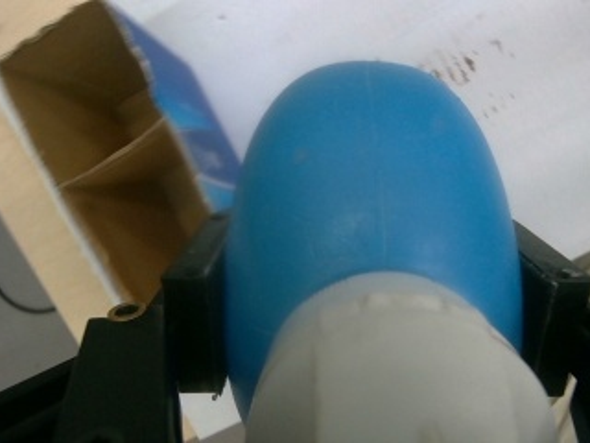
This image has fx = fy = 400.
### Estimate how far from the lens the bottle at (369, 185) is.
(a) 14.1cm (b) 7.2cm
b

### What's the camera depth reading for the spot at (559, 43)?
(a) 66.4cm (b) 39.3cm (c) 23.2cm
b

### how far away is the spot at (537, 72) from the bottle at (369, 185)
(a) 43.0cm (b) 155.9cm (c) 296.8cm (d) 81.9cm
a

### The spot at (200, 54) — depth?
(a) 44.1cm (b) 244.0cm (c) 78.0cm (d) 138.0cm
a

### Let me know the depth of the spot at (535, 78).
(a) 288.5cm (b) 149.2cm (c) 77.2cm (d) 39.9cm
d

